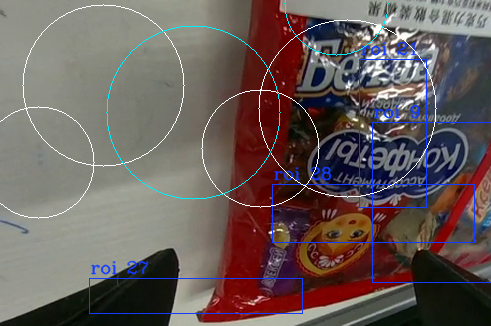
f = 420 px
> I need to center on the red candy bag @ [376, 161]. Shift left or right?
right
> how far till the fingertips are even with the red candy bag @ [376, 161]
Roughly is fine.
4 centimeters
